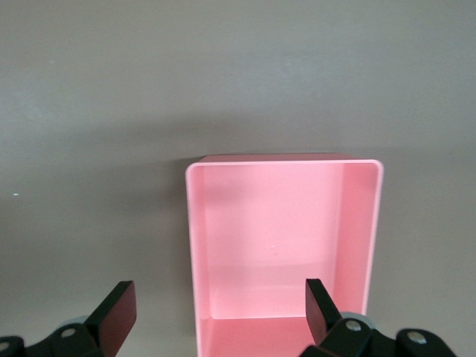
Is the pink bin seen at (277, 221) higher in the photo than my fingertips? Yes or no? Yes
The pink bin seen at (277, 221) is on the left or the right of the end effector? Right
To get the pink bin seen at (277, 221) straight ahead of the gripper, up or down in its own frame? Down
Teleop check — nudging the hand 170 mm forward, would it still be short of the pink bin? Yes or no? Yes
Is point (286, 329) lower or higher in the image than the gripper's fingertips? Lower
